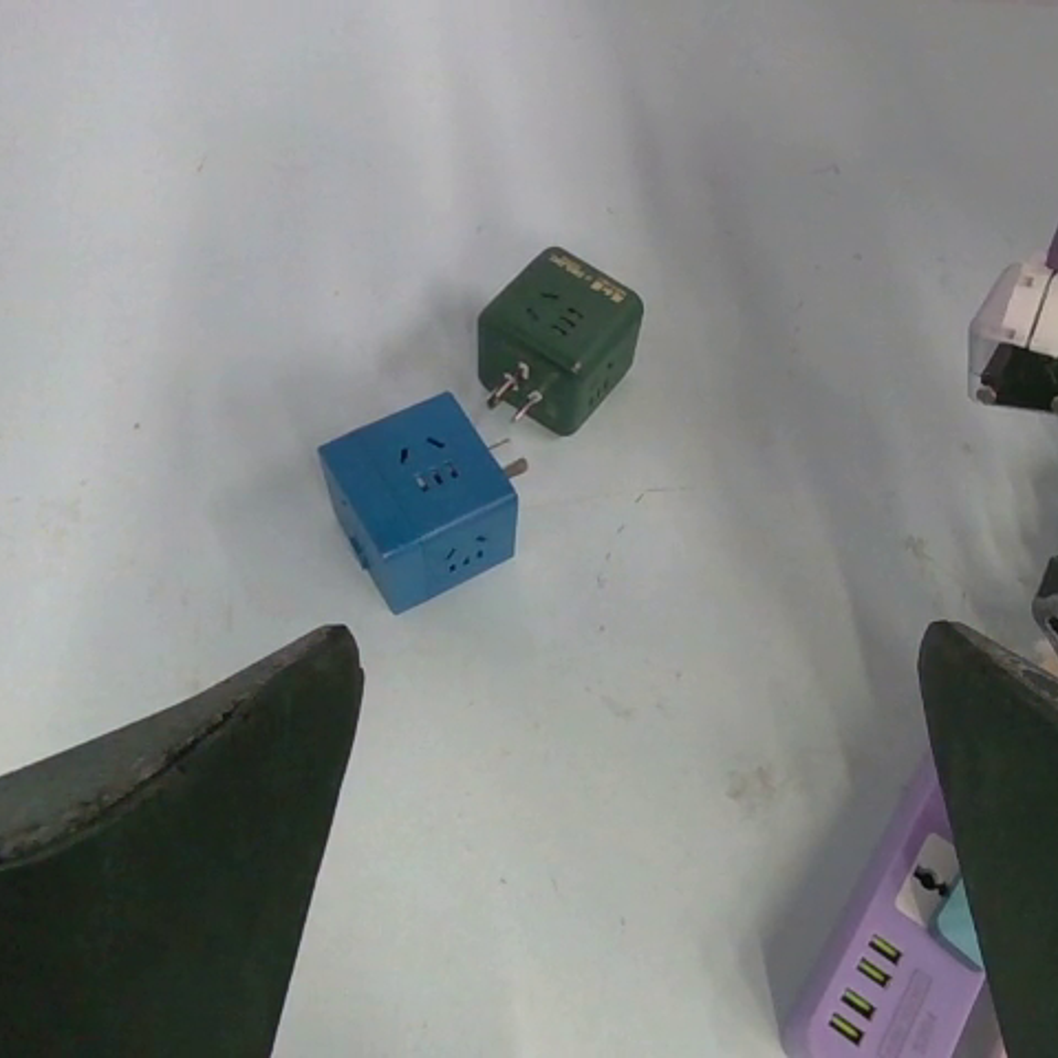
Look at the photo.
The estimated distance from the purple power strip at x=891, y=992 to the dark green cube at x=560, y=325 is 12 inches.
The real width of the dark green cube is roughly 3 inches.
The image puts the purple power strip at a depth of 13 inches.
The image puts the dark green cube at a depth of 16 inches.
